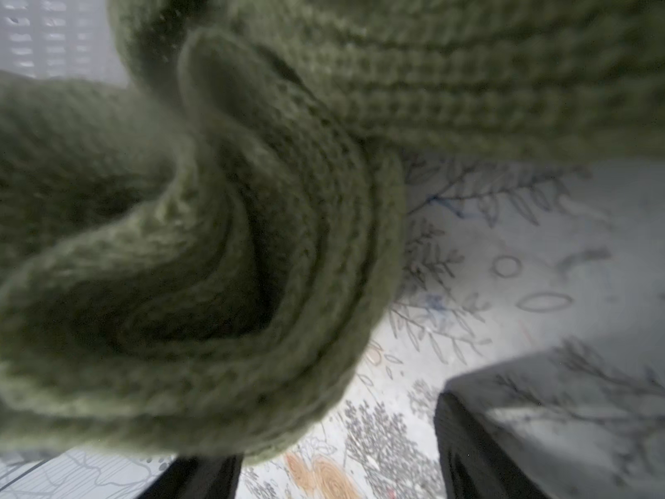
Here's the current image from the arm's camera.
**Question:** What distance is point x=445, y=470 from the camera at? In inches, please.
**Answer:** Approximately 3.4 in.

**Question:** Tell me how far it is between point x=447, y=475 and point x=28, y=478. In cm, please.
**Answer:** Estimated: 82.0 cm.

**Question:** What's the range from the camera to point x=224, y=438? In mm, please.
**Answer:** 64 mm or so.

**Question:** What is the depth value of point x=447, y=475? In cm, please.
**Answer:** Maybe 8.4 cm.

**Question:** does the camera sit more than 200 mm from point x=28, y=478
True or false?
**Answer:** True.

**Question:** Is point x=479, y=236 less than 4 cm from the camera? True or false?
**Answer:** False.

